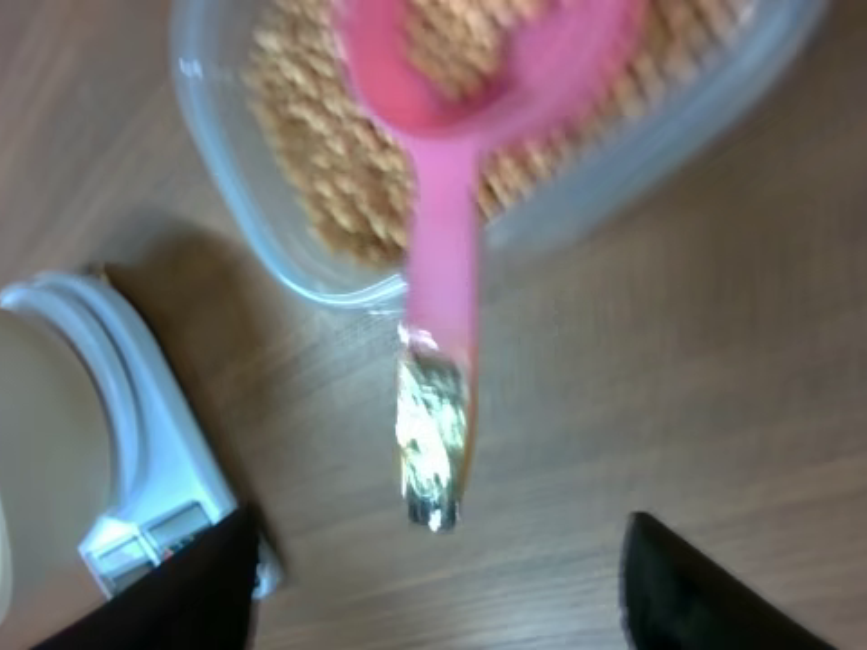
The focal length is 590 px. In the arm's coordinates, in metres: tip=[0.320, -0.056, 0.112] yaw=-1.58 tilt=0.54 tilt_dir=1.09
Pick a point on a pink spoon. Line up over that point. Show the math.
Pink spoon: at (450, 109)
Spot straight below the gripper: (614, 365)
Offset right in the image ~ -0.035 m
Offset up in the image ~ 0.079 m
Image right, in the arm's axes = (cos(yaw), sin(yaw)) = (cos(-1.58), sin(-1.58)) = (-0.009, -1.000)
Image up, in the arm's axes = (-sin(yaw), cos(yaw)) = (1.000, -0.009)
Move = offset right * image right + offset up * image up = -0.035 * (-0.009, -1.000) + 0.079 * (1.000, -0.009) = (0.079, 0.034) m
New position = tip + move = (0.320, -0.056) + (0.079, 0.034) = (0.399, -0.022) m
Length of the move = sqrt(0.079**2 + 0.034**2) = 0.086 m
Lined up before moving (within 0.02 m)? 0.086 >= 0.02, so no
